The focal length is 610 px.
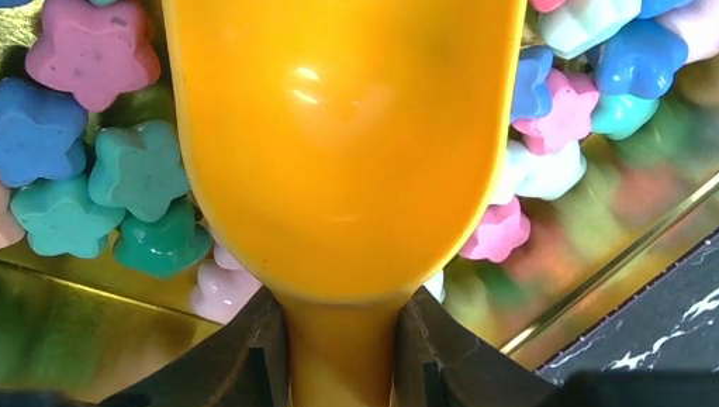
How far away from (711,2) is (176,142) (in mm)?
133

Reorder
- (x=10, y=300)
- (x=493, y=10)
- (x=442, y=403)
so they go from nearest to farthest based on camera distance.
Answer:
(x=442, y=403)
(x=493, y=10)
(x=10, y=300)

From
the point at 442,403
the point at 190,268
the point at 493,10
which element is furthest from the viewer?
the point at 190,268

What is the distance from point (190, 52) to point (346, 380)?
71 mm

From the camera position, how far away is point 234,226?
118mm

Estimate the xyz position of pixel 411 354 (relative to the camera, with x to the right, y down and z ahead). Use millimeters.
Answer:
(8, 24, 98)

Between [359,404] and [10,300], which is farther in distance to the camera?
[10,300]

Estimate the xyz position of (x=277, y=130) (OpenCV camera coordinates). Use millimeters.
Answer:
(-17, -15, 125)

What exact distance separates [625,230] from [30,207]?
0.499ft

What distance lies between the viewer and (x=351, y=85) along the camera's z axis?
12.6 centimetres

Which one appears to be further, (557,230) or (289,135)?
(557,230)

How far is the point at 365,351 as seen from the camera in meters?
0.12

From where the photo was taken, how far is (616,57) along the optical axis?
15.0 cm

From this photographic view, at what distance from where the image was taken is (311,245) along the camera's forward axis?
0.400 ft

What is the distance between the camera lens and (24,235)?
0.491 feet

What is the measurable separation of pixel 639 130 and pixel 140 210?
0.14m

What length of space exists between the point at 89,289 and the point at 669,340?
0.917 ft

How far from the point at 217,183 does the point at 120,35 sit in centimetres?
3.2

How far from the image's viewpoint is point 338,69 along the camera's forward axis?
0.12 meters

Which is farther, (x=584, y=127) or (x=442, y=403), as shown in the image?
(x=584, y=127)

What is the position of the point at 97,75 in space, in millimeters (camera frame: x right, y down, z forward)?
(-50, -24, 115)

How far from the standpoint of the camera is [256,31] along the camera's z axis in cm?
11.8

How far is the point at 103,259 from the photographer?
6.36 inches
